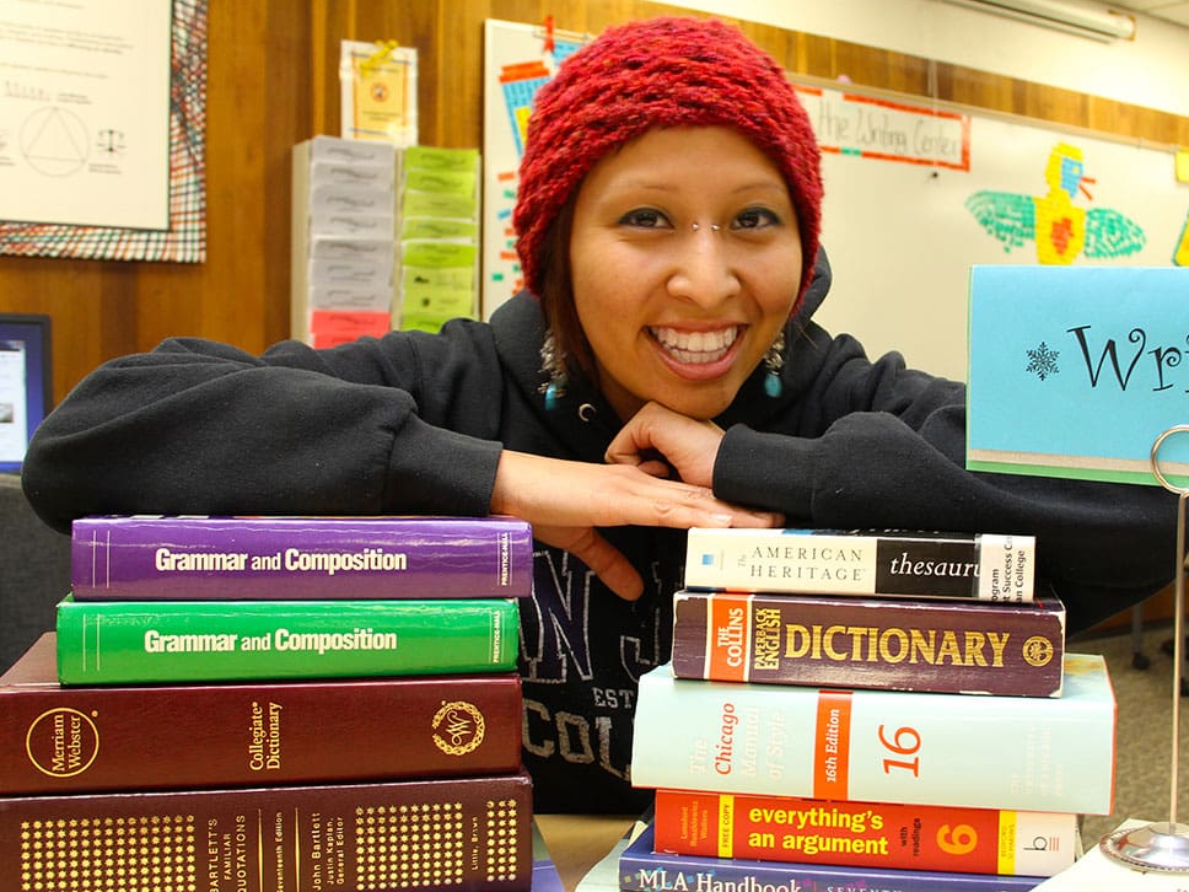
the green book at [281, 640] max extent: 0.230 m.
the red book at [864, 833] estimated length: 0.216 m.
length of the purple book at [297, 557]: 0.230 m.
